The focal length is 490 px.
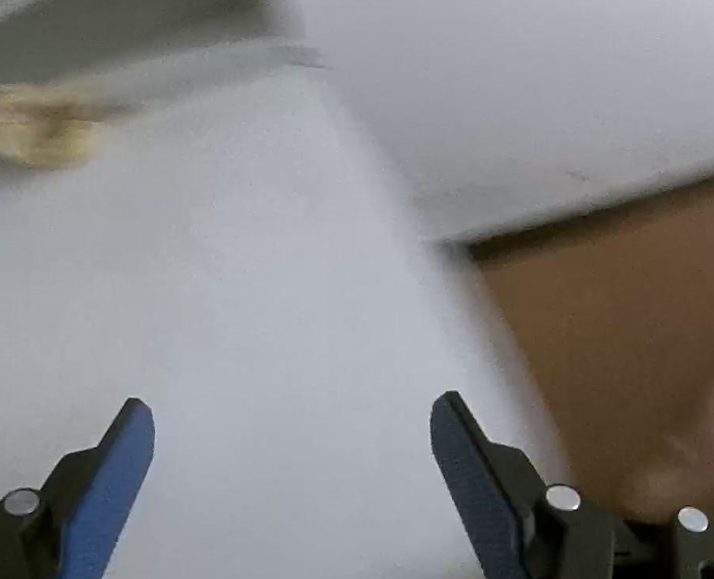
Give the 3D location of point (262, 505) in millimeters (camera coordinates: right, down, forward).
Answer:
(-34, 82, 167)

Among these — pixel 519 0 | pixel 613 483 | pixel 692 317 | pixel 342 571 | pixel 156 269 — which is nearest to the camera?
pixel 342 571

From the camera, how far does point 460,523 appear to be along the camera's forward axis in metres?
0.156

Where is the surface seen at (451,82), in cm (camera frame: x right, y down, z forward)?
(16.1, -33.2, 72.3)

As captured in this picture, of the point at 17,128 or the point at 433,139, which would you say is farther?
the point at 433,139

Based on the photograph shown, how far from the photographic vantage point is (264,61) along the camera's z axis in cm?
38.7

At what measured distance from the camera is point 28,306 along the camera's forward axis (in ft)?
0.794

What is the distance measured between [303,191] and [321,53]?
45.2 centimetres

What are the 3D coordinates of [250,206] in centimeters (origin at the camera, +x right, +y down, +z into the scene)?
(-6.0, -4.8, 26.9)

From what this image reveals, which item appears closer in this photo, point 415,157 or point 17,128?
point 17,128

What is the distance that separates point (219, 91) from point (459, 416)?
0.348m

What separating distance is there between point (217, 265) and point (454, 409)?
6.69 inches

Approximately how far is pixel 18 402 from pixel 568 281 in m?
1.059

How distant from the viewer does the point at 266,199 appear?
0.271 meters

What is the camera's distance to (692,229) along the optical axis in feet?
3.547

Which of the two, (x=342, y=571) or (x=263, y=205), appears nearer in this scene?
(x=342, y=571)

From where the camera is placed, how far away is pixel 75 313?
23.5 cm

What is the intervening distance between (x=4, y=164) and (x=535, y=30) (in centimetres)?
77.2

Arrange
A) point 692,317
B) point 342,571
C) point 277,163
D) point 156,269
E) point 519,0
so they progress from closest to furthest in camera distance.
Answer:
point 342,571, point 156,269, point 277,163, point 519,0, point 692,317

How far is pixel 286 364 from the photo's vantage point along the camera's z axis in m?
0.205

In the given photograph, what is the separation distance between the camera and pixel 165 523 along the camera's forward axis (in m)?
0.164

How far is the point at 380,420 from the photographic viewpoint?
0.606 ft

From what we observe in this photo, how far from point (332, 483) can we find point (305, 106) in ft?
0.851
